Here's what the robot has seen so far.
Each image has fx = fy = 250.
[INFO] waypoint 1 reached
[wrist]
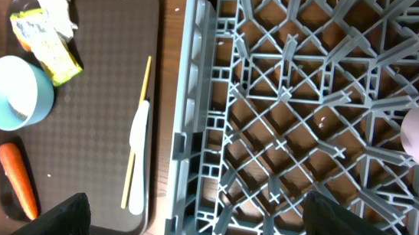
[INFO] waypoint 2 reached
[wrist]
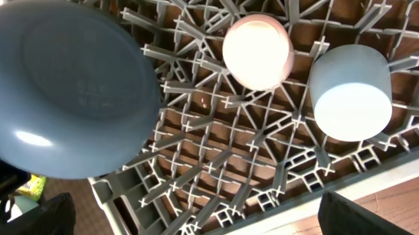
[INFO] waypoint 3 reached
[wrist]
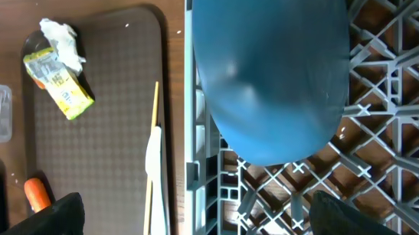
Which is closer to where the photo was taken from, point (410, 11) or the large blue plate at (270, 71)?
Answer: The large blue plate at (270, 71)
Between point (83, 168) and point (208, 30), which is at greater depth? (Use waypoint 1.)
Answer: Point (83, 168)
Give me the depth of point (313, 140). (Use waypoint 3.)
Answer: 6.7 inches
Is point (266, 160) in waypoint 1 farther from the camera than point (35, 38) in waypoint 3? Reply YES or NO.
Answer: NO
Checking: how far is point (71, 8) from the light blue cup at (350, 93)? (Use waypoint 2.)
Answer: 10.9 inches
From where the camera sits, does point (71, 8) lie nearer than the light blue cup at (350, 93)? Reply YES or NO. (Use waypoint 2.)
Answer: NO
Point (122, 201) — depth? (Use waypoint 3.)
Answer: 15.7 inches
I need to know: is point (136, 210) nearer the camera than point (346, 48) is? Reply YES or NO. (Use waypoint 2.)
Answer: NO
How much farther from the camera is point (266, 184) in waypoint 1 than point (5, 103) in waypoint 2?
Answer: 5.5 inches
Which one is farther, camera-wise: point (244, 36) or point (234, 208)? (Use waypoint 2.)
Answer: Point (234, 208)
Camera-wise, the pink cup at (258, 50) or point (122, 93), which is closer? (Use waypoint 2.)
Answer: The pink cup at (258, 50)
